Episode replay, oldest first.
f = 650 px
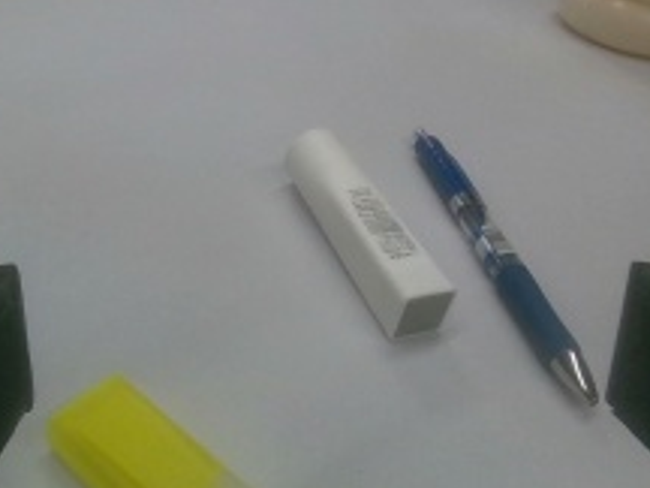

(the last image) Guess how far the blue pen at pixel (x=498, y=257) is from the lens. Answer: 0.234 m
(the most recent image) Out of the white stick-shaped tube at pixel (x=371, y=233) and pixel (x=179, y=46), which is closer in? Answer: the white stick-shaped tube at pixel (x=371, y=233)
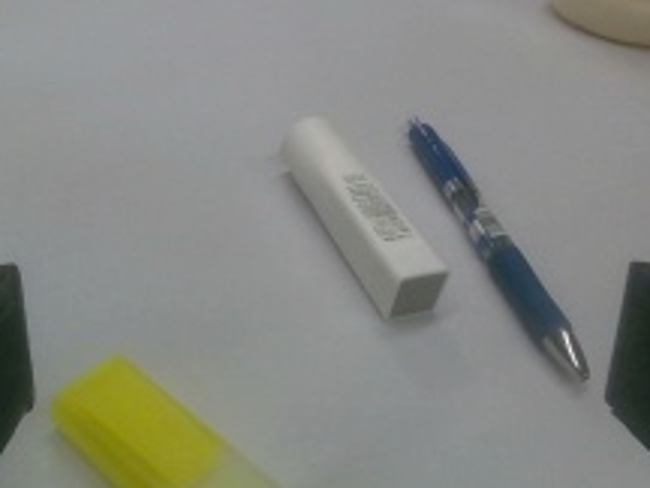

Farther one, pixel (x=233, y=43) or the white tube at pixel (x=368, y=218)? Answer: pixel (x=233, y=43)
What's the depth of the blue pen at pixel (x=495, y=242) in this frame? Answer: 0.236 m
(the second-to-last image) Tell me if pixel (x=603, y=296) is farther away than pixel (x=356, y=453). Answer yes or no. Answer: yes
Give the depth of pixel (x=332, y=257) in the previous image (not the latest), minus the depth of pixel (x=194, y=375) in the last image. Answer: 0.051 m
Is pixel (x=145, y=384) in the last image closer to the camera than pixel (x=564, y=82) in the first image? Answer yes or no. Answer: yes
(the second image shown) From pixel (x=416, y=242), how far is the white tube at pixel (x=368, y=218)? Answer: 0.018 m
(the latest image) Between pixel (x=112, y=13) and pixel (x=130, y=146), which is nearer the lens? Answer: pixel (x=130, y=146)
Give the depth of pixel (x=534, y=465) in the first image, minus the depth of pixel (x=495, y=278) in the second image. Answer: -0.054 m
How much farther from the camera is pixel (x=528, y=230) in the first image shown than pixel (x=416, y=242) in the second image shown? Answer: 0.055 m
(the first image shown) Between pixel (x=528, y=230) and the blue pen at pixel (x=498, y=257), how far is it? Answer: 0.039 m
